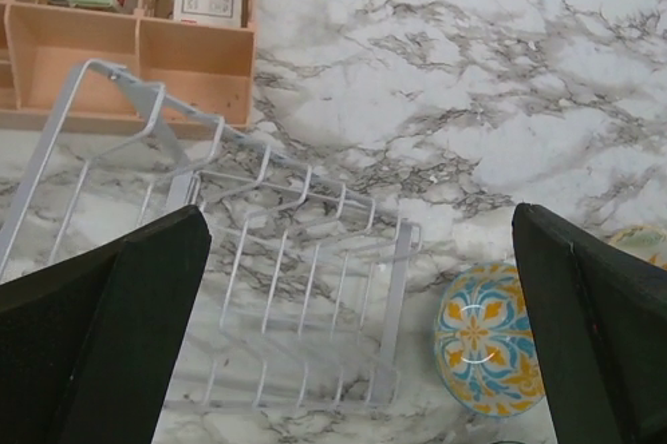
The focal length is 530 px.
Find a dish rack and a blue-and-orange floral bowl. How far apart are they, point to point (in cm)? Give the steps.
Dish rack: at (292, 329), depth ≈ 43.0 cm
Blue-and-orange floral bowl: at (485, 357), depth ≈ 46.5 cm
Offset in the image plane ≈ 16.9 cm
Depth offset = 46.5 − 43.0 = 3.5 cm
Total distance = √(offset in the image plane² + depth offset²) = √(16.9² + 3.5²) = 17.3 cm
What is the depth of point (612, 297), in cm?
8.4
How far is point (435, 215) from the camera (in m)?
0.497
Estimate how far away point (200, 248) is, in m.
0.145
